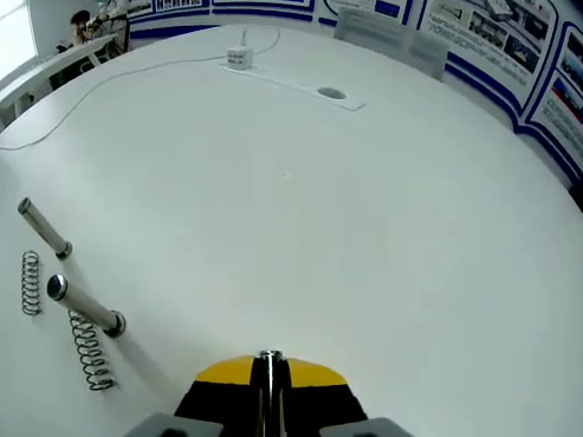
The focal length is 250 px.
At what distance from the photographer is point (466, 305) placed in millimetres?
149

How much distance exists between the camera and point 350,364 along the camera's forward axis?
0.118m

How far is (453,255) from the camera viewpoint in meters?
0.177

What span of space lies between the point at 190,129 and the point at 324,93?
0.650ft

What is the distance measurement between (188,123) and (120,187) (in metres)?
0.107

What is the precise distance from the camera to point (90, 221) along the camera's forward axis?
15.1 cm

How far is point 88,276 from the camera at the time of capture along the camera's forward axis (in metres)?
0.124

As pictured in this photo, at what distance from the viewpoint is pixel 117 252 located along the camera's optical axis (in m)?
0.140

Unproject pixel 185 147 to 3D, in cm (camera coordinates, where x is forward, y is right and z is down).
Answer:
(21.5, -9.9, -7.0)

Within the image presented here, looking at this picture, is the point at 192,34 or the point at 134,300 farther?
the point at 192,34

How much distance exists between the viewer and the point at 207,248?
15.2 centimetres

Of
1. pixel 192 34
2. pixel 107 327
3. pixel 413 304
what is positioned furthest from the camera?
pixel 192 34

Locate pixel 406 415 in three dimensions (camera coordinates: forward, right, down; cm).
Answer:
(9.9, 7.0, 11.0)

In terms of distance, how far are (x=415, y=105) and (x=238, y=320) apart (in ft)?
1.456

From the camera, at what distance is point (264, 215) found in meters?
0.175

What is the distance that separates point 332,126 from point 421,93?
0.350 meters

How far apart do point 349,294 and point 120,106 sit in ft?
1.218

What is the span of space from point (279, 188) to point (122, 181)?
0.138m

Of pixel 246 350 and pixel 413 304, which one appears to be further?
pixel 413 304

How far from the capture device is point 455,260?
174 millimetres

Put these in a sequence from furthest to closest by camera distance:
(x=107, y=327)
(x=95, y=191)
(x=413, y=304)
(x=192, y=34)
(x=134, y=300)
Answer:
(x=192, y=34) → (x=95, y=191) → (x=413, y=304) → (x=134, y=300) → (x=107, y=327)

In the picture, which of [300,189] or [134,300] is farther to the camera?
[300,189]

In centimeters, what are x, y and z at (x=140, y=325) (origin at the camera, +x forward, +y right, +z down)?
(11.4, -8.6, 6.0)
